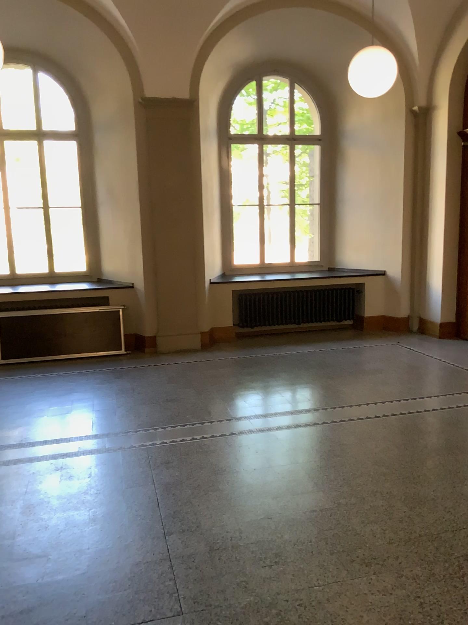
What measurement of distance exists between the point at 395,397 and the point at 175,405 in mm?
2050

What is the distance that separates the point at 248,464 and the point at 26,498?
1442mm

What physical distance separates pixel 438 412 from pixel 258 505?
2123 mm

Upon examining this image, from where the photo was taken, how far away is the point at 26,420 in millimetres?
4484

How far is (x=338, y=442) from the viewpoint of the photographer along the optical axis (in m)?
3.92

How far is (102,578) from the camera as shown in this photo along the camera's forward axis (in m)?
2.45

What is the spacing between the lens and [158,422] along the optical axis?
4441mm

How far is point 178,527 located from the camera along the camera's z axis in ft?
9.36

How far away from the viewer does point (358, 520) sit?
9.45 feet

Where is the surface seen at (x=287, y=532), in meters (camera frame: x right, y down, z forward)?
(0.29, 1.21, 2.78)

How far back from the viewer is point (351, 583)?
2.38 meters

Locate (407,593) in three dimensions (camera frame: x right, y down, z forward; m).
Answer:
(0.77, 1.28, 2.31)

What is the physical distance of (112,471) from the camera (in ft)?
11.6

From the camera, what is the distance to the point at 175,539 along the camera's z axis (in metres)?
2.74

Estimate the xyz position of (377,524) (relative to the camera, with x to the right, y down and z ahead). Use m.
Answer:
(0.79, 1.19, 2.83)
